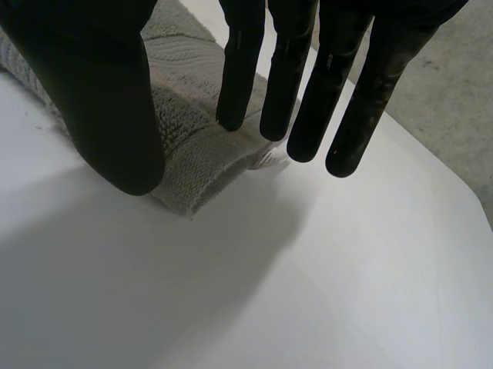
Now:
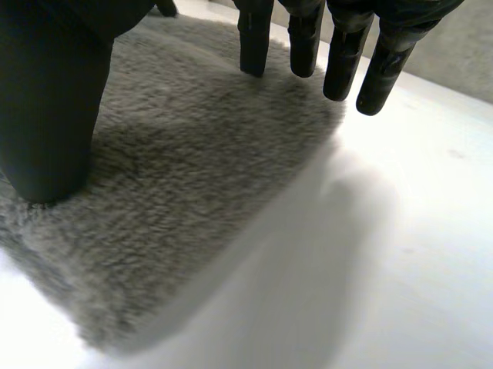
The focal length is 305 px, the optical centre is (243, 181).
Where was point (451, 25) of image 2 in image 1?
out of view
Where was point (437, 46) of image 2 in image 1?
out of view
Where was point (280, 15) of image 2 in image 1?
out of view
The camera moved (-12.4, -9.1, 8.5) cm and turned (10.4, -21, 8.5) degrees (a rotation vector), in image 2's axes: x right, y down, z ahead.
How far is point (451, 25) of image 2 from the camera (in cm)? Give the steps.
Same point in image 1: out of view, so can't triangulate
Estimated depth: about 52.1 cm
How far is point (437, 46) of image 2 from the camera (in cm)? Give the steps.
Same point in image 1: out of view, so can't triangulate
Estimated depth: about 54.3 cm
